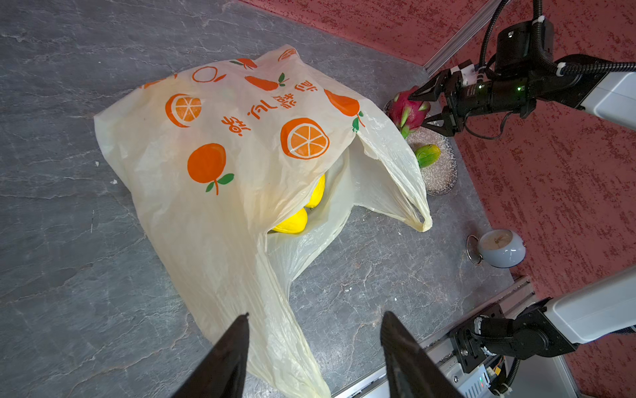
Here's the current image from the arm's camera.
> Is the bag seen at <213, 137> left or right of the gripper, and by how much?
10.8 centimetres left
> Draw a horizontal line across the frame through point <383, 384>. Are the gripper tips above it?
yes
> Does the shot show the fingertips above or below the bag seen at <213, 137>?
below
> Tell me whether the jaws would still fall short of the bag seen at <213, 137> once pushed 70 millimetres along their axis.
yes
